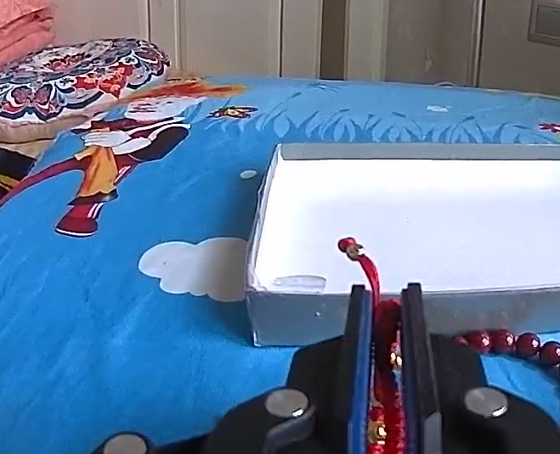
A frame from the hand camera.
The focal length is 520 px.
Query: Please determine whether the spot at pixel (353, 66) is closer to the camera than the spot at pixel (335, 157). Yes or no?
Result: no
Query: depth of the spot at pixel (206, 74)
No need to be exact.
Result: 108 cm
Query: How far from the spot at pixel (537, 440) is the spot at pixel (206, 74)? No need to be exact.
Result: 109 cm
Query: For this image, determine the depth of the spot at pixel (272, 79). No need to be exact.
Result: 60 cm
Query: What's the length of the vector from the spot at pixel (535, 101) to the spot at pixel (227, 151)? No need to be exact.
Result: 37 cm
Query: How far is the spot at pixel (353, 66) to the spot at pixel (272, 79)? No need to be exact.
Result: 38 cm
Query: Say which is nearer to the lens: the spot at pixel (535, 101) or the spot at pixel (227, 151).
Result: the spot at pixel (227, 151)
